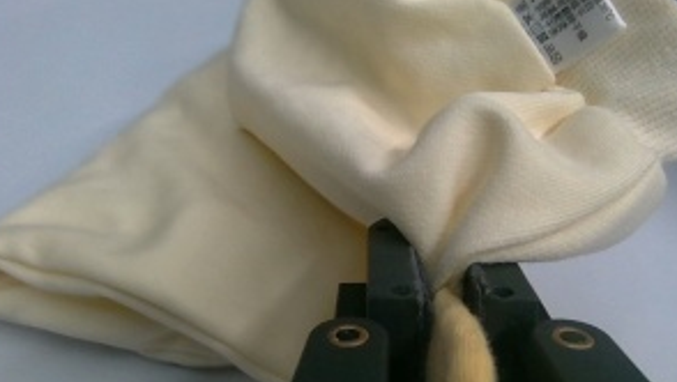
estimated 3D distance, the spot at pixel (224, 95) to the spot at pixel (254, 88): 5.2 cm
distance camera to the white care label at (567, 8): 12.9 cm
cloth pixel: (358, 123)
